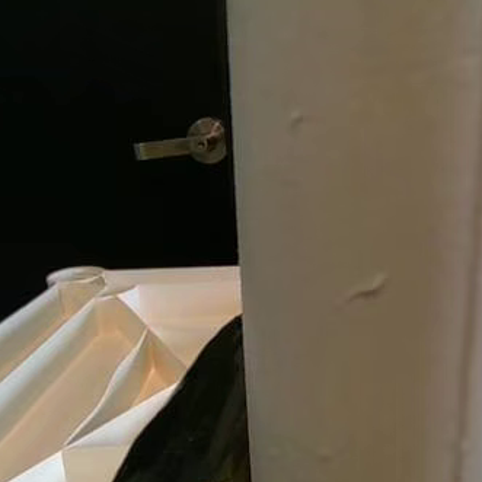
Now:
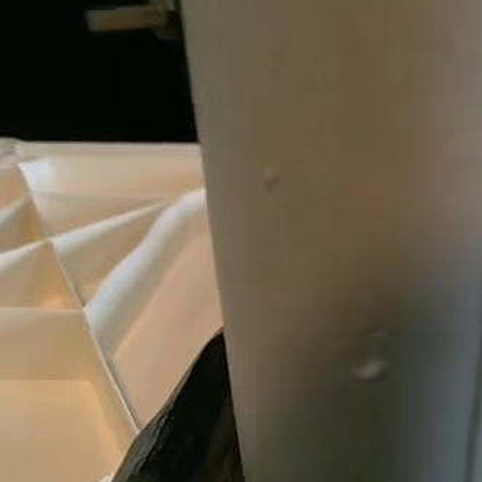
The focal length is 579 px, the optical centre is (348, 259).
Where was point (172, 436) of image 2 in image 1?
on the gripper
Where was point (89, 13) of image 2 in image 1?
[137, 145]
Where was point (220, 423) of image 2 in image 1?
on the gripper
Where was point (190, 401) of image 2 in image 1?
on the gripper
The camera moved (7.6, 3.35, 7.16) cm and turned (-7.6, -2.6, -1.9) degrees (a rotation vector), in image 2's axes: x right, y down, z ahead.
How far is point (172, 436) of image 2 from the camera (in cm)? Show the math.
Same point in image 1: it moves with the camera, so can't triangulate
Estimated depth: about 6.2 cm
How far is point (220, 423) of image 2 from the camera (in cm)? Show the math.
Same point in image 1: it moves with the camera, so can't triangulate
Estimated depth: about 6.3 cm
